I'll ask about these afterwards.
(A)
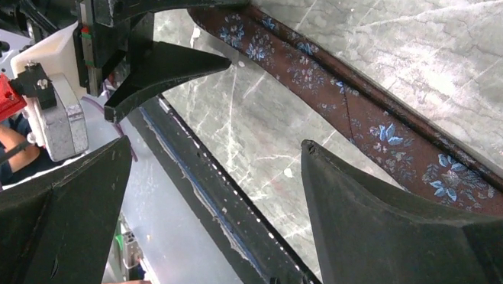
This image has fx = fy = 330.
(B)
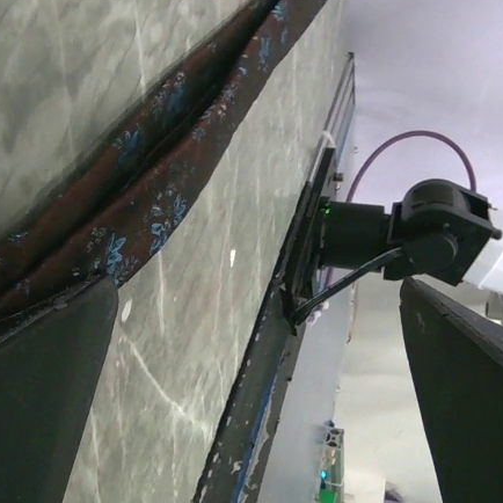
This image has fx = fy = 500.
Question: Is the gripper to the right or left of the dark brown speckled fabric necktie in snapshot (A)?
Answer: left

